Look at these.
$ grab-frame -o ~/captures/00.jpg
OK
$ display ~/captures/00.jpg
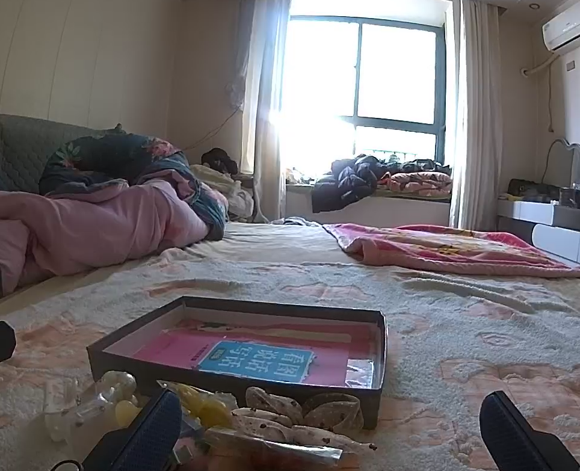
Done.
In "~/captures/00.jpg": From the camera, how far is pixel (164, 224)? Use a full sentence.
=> The distance from the camera to pixel (164, 224) is 1.1 meters.
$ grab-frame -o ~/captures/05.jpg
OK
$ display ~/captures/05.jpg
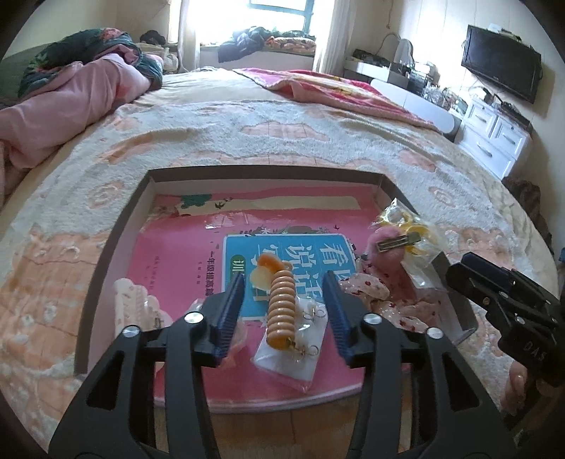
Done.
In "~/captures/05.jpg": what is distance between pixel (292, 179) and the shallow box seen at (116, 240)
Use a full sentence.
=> The actual distance between pixel (292, 179) and the shallow box seen at (116, 240) is close to 0.2 meters.
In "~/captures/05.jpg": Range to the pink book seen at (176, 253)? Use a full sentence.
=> The estimated depth of the pink book seen at (176, 253) from the camera is 0.2 meters.
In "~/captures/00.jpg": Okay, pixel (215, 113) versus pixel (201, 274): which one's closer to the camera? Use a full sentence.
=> Pixel (215, 113) and pixel (201, 274) differ in depth, and the closer of them is pixel (201, 274).
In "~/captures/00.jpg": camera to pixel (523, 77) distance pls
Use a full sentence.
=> The camera depth at pixel (523, 77) is 2.7 meters.
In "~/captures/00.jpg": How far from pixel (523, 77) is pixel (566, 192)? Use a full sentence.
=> The vector from pixel (566, 192) to pixel (523, 77) has a length of 1.3 meters.
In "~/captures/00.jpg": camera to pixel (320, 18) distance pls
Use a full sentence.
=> Pixel (320, 18) is at a depth of 3.4 meters.
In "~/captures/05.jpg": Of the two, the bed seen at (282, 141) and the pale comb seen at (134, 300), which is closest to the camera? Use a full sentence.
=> Comparing how far the bed seen at (282, 141) and the pale comb seen at (134, 300) are from the camera, the nearer is the pale comb.
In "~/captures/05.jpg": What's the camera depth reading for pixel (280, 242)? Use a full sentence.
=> The distance between the lens and pixel (280, 242) is 0.2 meters.
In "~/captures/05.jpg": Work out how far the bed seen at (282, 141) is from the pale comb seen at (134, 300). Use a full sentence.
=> The distance from the bed seen at (282, 141) to the pale comb seen at (134, 300) is 0.3 meters.
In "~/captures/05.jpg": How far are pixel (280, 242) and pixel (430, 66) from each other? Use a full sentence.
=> In the real scene, pixel (280, 242) and pixel (430, 66) are separated by 2.4 meters, point to point.
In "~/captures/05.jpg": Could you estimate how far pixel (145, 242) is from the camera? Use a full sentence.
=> The distance from the camera to pixel (145, 242) is 0.2 meters.
